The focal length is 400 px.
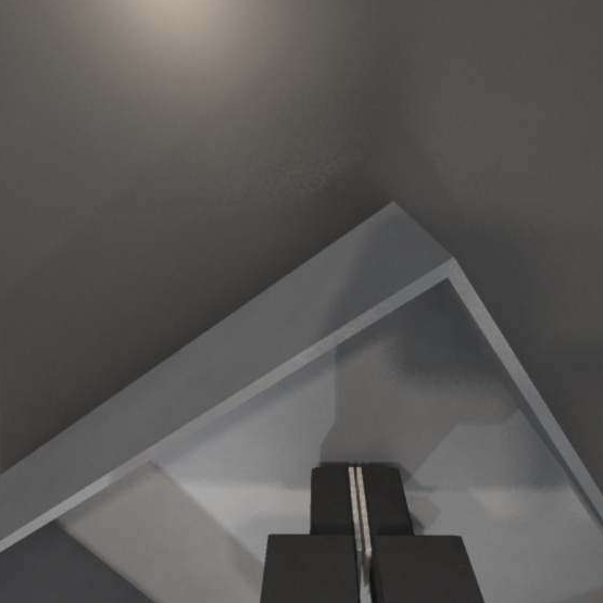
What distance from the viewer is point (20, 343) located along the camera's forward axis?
13.2cm

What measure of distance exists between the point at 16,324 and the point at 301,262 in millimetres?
93

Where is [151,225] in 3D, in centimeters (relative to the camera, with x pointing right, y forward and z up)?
(-4.2, 11.4, 2.1)

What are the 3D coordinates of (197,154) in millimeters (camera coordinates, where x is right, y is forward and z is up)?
(-27, 107, 39)

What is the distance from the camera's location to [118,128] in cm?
10.5

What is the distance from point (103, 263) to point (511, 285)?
0.12 m

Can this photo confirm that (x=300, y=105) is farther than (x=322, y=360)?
No

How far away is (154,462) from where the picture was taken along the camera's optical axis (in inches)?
5.64

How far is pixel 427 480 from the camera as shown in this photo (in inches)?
5.50

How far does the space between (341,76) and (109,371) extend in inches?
4.42

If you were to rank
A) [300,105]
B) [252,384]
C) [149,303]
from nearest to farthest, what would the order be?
[252,384] → [300,105] → [149,303]

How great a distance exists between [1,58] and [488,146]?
123mm

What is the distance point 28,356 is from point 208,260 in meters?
0.07

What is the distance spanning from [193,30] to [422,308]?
91mm

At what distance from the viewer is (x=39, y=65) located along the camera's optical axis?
101 millimetres

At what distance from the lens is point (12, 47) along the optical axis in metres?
0.10

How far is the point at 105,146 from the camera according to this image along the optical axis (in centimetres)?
10.7

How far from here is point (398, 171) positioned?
0.346 ft

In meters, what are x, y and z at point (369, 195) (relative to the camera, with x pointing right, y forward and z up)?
(0.018, 0.108, 0.028)

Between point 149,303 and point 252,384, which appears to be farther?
point 149,303

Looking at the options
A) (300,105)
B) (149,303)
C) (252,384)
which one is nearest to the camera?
(252,384)

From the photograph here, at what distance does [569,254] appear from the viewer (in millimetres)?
111
